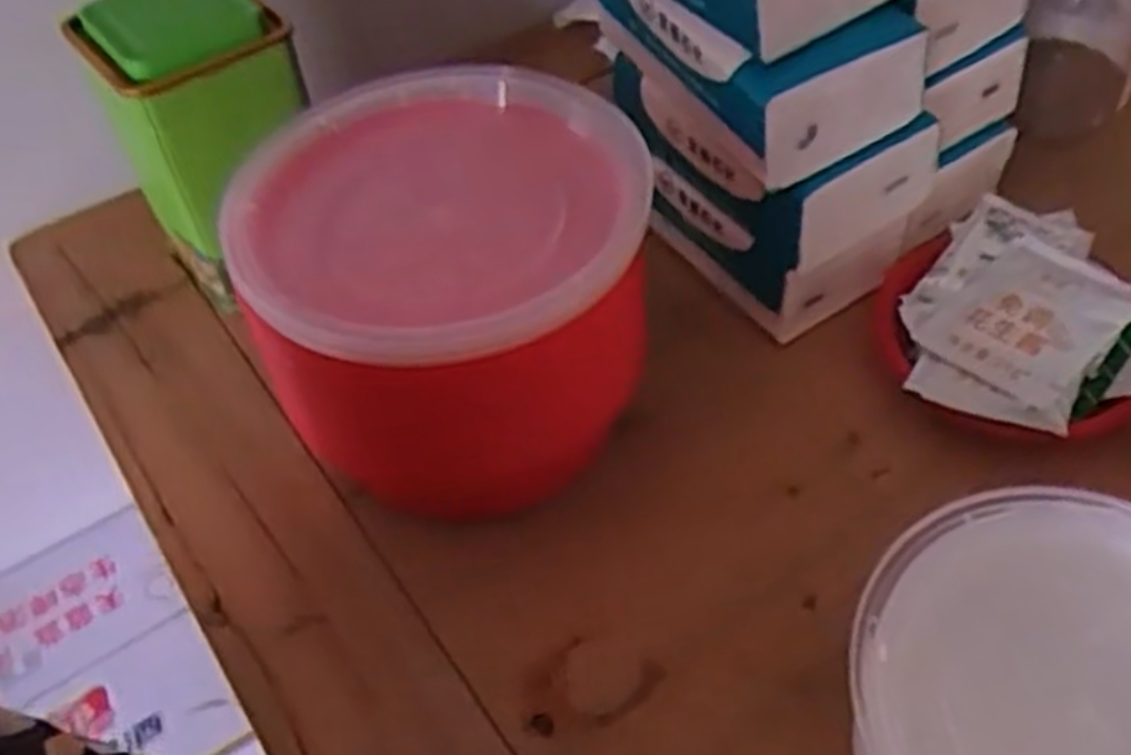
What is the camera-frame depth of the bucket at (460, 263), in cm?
51.1
